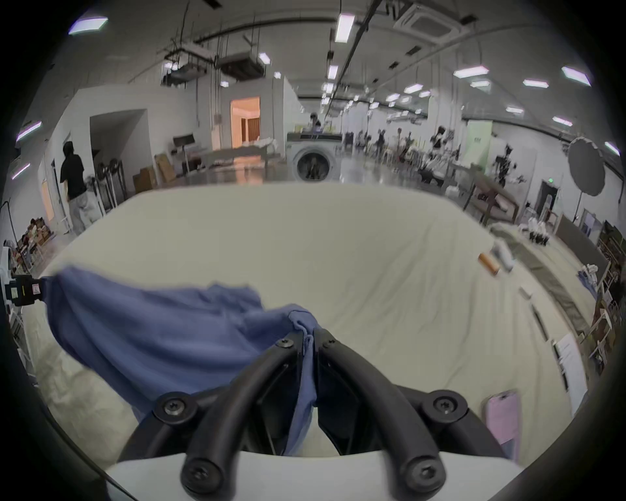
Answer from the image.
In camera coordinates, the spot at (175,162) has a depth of 4.4 m.
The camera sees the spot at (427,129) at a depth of 5.1 m.
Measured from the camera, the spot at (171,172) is 4.1 m away.
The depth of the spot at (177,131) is 4.1 m.
